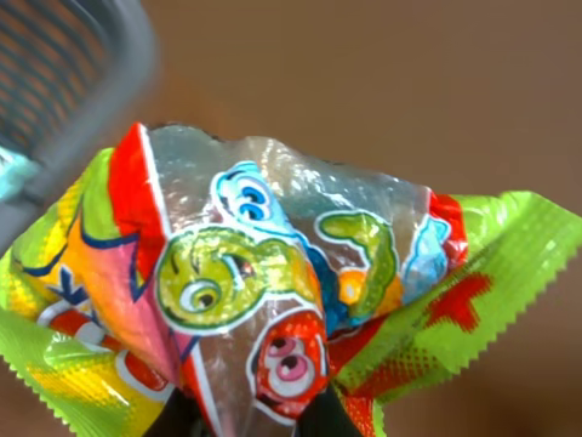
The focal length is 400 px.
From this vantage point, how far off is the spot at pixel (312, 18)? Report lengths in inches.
19.5 in

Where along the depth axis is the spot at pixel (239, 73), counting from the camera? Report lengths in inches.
23.1 in

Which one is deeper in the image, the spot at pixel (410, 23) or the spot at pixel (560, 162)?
The spot at pixel (560, 162)

